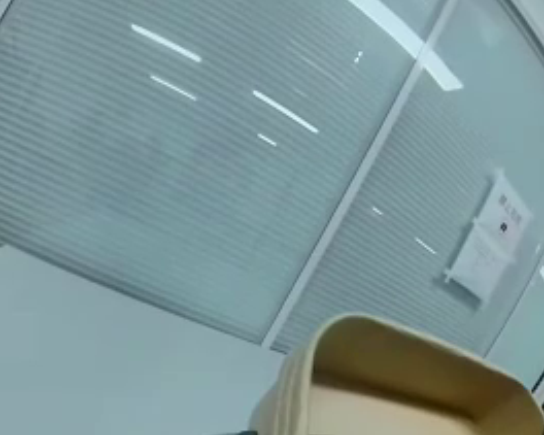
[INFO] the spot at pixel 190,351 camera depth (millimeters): 663
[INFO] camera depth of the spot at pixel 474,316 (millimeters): 1178
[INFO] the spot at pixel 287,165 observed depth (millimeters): 876
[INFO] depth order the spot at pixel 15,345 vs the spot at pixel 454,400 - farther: spot at pixel 15,345
